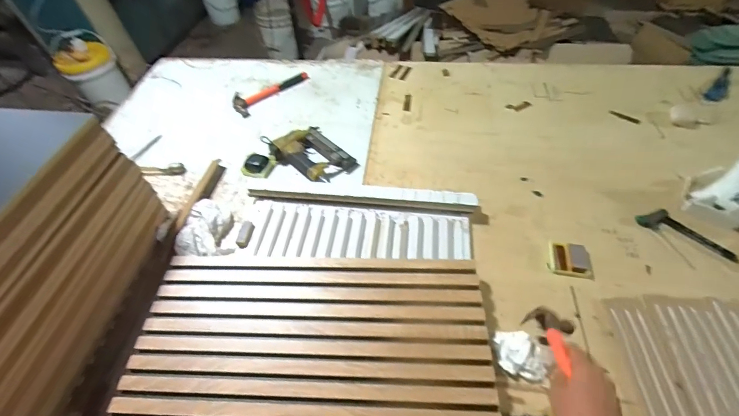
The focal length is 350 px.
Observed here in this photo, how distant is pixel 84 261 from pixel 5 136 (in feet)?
2.397

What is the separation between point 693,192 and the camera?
2.460 ft

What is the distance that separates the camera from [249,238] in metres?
0.741

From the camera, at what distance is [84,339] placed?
0.595m

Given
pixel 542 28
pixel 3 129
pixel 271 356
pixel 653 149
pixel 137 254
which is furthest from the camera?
pixel 542 28

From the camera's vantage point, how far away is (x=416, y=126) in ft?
3.105

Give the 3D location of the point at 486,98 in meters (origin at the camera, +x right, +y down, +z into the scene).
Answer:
(0.341, -0.322, 1.018)

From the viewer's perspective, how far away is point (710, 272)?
66.6 cm

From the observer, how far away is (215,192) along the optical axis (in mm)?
850

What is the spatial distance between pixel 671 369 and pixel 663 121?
2.221ft

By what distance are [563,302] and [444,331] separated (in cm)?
24.5

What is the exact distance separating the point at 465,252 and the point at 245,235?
18.01 inches

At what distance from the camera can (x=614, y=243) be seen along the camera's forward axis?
717 millimetres

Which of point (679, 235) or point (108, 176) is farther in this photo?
point (679, 235)

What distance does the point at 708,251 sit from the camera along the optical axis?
0.695m

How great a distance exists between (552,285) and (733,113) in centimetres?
79.6

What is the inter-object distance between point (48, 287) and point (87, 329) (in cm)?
11.1

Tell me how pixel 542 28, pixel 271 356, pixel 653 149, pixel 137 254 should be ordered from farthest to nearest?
pixel 542 28 → pixel 653 149 → pixel 137 254 → pixel 271 356

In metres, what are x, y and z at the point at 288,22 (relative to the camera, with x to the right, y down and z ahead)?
(-0.465, -1.064, 1.972)

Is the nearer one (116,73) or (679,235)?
(679,235)

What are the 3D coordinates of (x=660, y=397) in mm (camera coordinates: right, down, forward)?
(446, 289, 547)

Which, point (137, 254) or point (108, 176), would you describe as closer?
point (108, 176)

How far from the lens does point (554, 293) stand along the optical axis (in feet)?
2.162
